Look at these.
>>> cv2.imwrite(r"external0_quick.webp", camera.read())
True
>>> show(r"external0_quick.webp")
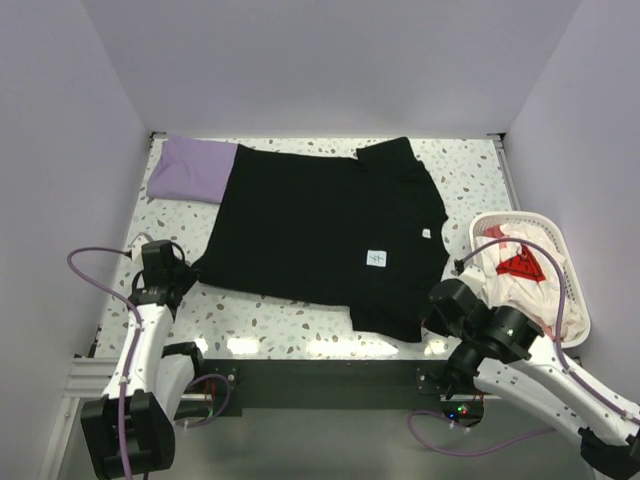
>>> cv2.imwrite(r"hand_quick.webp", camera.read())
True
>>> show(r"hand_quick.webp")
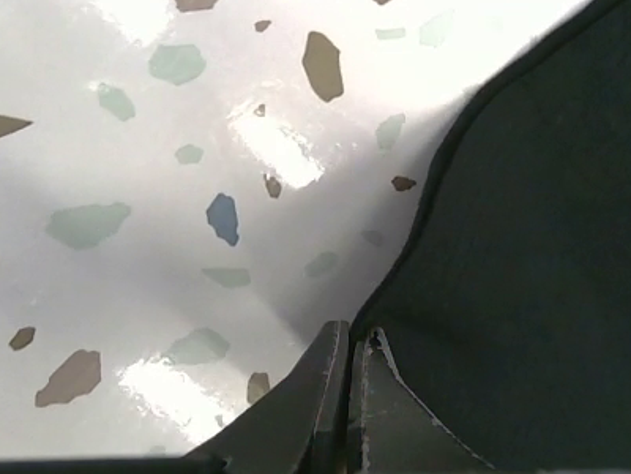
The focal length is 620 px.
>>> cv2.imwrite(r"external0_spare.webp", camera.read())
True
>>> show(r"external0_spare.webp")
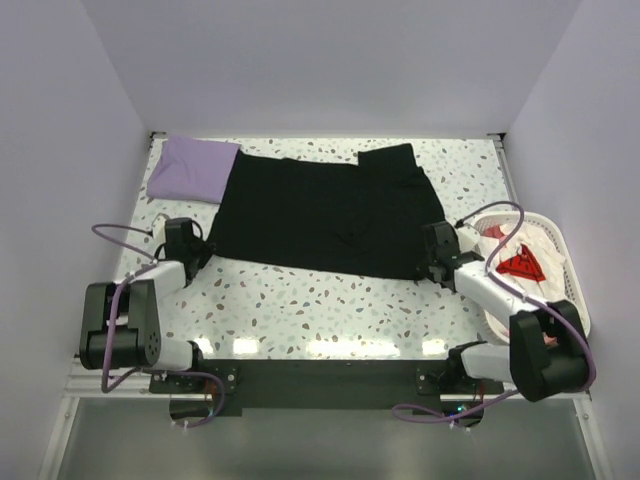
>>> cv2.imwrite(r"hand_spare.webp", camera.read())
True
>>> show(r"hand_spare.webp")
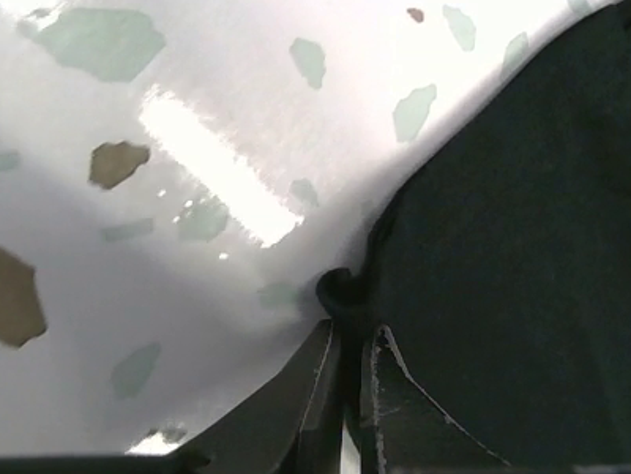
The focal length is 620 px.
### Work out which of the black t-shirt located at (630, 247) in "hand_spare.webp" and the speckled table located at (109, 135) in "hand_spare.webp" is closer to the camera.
The speckled table

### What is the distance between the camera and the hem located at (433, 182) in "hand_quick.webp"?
210 millimetres

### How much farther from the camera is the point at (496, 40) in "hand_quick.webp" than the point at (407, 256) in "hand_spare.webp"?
49 millimetres

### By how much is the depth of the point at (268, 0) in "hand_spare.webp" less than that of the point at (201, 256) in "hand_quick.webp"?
54 millimetres

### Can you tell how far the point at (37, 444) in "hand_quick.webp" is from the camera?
184 millimetres

